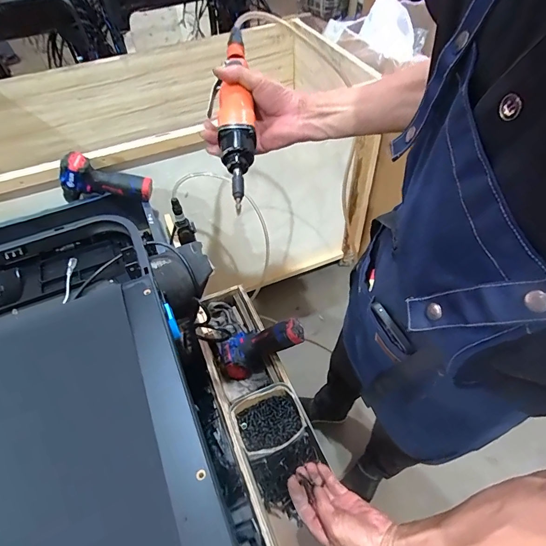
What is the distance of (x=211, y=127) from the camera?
494mm

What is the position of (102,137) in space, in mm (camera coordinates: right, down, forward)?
(-695, -550, 1494)

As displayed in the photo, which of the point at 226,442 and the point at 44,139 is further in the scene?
the point at 44,139

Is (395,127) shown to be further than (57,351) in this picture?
No

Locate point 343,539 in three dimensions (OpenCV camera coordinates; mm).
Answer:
(91, 340, 469)

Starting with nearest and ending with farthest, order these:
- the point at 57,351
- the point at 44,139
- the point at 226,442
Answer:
the point at 57,351
the point at 226,442
the point at 44,139

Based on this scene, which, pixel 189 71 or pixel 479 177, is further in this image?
pixel 189 71

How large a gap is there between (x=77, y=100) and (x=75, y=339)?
1106 mm

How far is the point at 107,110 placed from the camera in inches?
55.44

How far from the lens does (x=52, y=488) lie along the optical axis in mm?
589

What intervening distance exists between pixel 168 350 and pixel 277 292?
3.687 ft

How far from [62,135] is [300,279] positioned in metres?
1.130

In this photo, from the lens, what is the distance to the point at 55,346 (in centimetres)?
59.7

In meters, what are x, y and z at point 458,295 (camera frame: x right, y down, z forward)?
(0.140, 0.017, 0.277)

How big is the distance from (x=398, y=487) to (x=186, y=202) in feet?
3.426

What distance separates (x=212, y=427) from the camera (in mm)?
775

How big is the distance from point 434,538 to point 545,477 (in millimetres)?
146

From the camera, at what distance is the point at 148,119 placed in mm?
1512

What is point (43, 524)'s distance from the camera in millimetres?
567

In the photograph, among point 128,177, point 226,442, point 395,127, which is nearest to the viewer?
point 395,127

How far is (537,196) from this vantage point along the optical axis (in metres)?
0.206

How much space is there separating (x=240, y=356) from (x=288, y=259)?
2.331 feet

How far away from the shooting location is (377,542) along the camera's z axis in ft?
1.506
